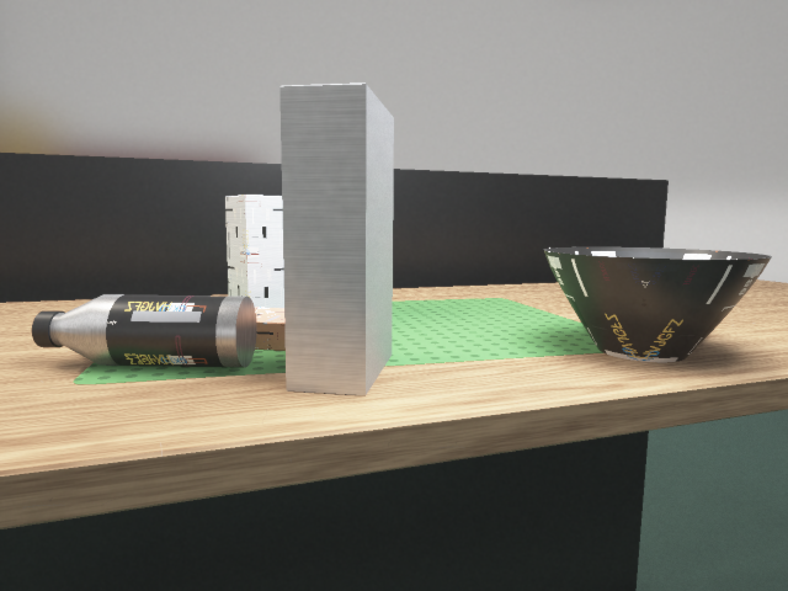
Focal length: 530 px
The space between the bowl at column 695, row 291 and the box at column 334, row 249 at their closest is 14.0 centimeters.
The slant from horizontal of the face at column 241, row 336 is 90 deg.
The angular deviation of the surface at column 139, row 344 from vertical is 10 deg.
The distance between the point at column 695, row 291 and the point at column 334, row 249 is 27.5 centimeters.
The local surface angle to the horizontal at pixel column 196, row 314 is 51 deg.
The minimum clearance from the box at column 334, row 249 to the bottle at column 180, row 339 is 5.0 centimeters.
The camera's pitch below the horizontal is 8 deg.
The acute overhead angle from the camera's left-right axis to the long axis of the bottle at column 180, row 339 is 1 deg.
